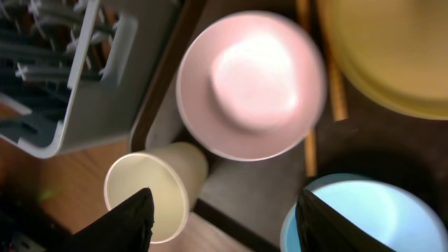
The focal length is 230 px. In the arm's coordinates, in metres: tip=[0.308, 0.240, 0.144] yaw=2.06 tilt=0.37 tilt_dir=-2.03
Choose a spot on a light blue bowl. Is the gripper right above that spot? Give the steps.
Light blue bowl: pixel (390, 214)
Spot straight below the gripper: (250, 149)
Error right in the picture ≈ 0.131 m
Error up in the picture ≈ -0.063 m
Picture right, in the arm's axes = (cos(yaw), sin(yaw)) = (cos(2.06), sin(2.06)) = (-0.470, 0.883)
Picture up, in the arm's axes = (-sin(yaw), cos(yaw)) = (-0.883, -0.470)
Move = error right * picture right + error up * picture up = 0.131 * (-0.470, 0.883) + (-0.063) * (-0.883, -0.470) = (-0.006, 0.145) m
New position = tip + move = (0.308, 0.240) + (-0.006, 0.145) = (0.302, 0.385) m
Length of the move = sqrt((-0.006)^2 + 0.145^2) = 0.145 m
Lined up (within 0.02 m)? 0.145 >= 0.02, so no
